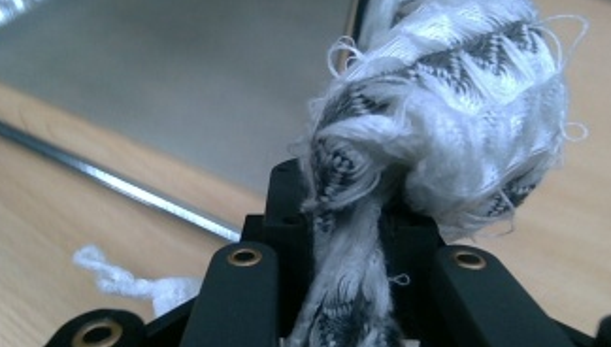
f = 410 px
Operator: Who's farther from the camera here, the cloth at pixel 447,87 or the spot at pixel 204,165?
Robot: the spot at pixel 204,165
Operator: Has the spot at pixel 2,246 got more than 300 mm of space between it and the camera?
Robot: no
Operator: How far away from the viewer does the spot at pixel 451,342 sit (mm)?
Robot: 67 mm
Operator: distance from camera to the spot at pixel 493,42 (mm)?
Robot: 87 mm
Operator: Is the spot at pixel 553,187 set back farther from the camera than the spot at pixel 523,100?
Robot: yes
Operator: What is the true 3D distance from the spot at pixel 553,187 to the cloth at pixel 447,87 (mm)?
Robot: 193 mm
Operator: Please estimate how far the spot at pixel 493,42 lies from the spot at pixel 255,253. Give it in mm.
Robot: 66 mm
